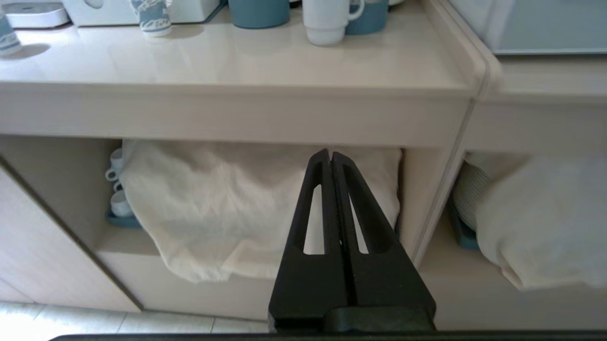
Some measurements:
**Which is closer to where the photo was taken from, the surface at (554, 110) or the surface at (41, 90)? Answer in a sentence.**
Measured from the camera, the closer of the surface at (554, 110) and the surface at (41, 90) is the surface at (554, 110).

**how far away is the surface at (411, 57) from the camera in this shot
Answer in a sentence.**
The surface at (411, 57) has a depth from the camera of 46.8 cm.

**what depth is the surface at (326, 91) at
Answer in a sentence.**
The distance from the camera to the surface at (326, 91) is 41.9 cm.

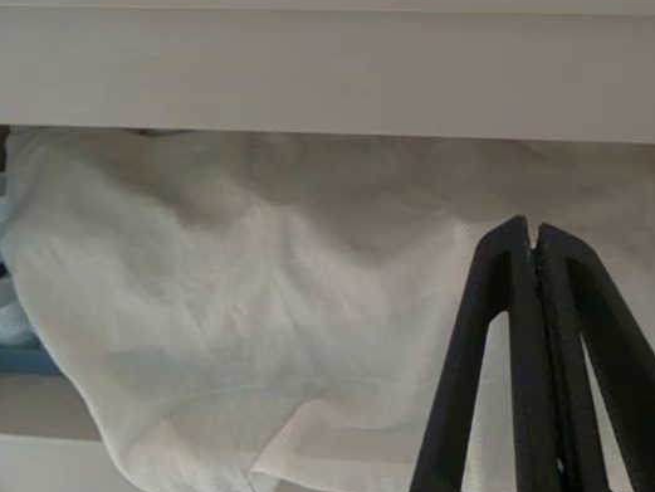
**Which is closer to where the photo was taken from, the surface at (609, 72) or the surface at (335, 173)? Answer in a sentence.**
Measured from the camera, the closer of the surface at (609, 72) and the surface at (335, 173) is the surface at (609, 72).

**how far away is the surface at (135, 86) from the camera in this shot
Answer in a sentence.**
The surface at (135, 86) has a depth from the camera of 57.0 cm.

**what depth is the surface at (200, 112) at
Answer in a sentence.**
The distance from the camera to the surface at (200, 112) is 57.3 cm.

